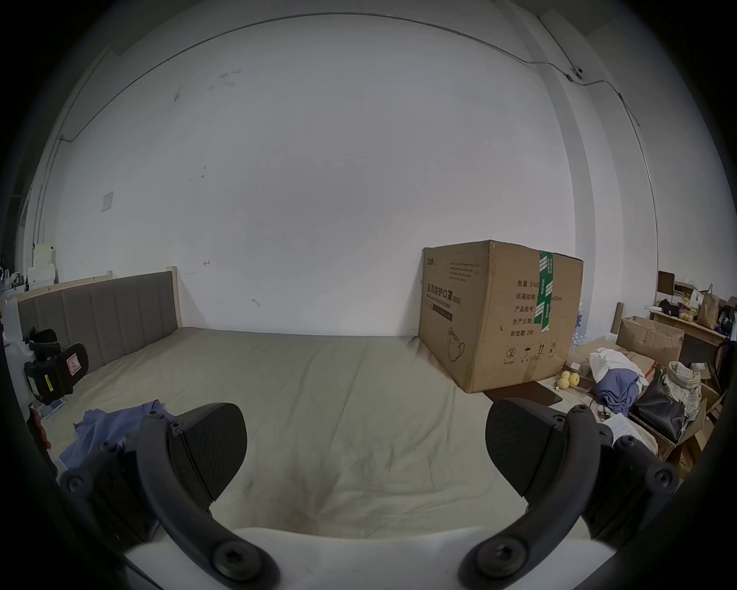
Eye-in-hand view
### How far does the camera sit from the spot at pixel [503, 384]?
0.645 metres.

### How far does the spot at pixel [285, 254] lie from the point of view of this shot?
1.098 metres.

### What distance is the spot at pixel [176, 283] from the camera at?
1.036 metres.

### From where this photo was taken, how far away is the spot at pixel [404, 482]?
0.320 metres.

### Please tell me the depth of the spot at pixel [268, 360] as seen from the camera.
0.808 metres.

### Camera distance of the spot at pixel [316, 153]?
1.020 metres.

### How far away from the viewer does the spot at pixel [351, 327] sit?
1.194 metres.

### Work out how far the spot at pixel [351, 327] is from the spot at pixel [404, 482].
0.910 metres.

